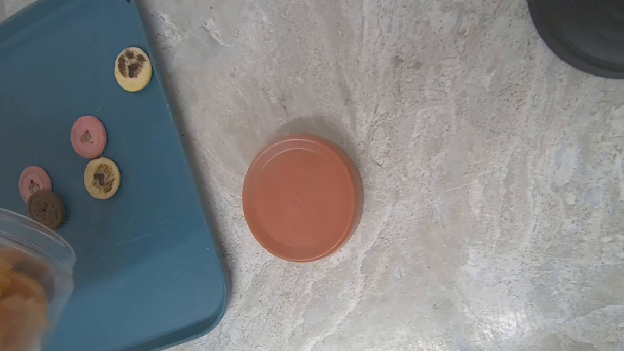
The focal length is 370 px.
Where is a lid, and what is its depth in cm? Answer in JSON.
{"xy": [303, 188], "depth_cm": 25.2}
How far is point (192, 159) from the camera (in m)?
0.28
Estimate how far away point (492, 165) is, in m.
0.24
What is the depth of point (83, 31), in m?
0.29
